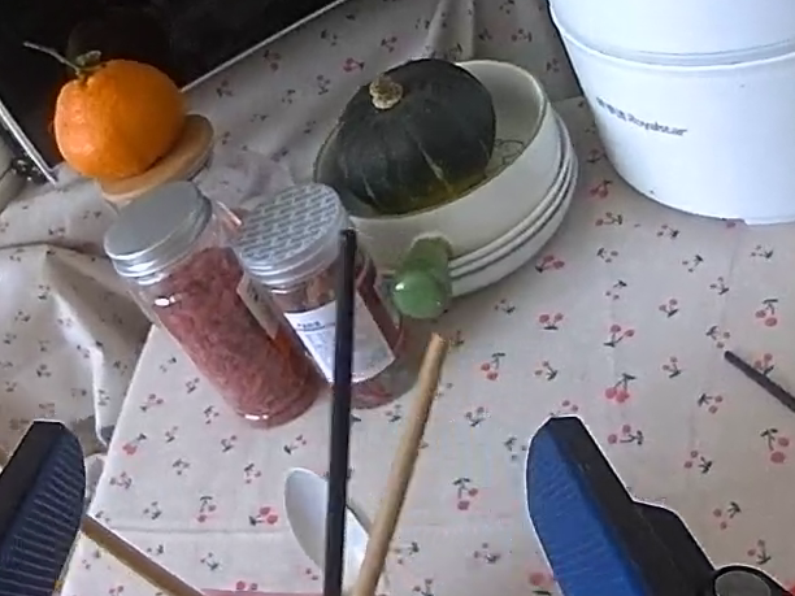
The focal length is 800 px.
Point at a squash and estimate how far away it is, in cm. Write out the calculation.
Position in the image: (416, 136)
Edges: (375, 214), (455, 65)
Apparent span = sqrt((455 - 375)^2 + (214 - 65)^2) = 169 px
Actual span: about 10.0 cm
Depth = focal length * actual span / apparent span = 800 * 10.0 / 169 = 47.3 cm
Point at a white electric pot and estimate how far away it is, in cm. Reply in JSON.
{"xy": [755, 42], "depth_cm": 31.6}
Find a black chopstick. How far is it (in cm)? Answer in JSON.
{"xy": [337, 505], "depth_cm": 21.6}
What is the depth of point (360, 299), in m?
0.394
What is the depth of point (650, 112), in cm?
38.1
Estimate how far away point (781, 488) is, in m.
0.286
